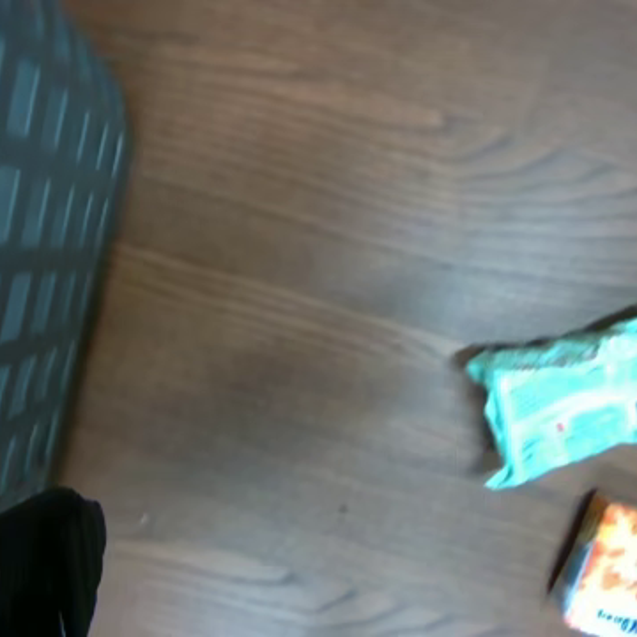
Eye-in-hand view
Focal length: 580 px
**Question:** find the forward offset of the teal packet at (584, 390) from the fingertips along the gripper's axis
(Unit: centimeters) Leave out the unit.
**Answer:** 19.6

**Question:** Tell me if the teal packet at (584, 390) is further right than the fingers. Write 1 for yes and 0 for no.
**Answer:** 1

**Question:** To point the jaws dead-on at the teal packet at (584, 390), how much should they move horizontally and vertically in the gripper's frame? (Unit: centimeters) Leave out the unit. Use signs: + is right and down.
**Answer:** (11.7, 10.1)

